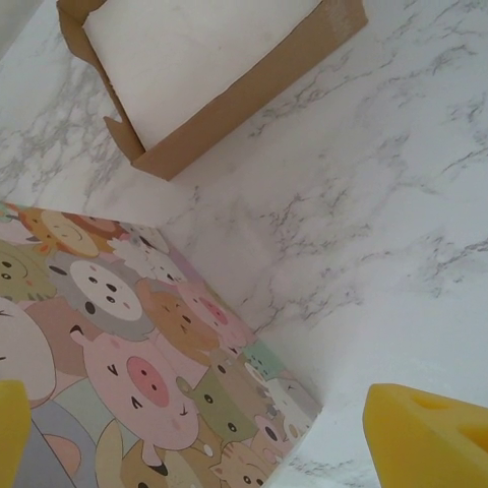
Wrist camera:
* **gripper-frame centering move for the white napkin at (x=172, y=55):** 2.4 cm left / 7.9 cm up.
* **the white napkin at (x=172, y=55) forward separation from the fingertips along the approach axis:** 32.9 cm.
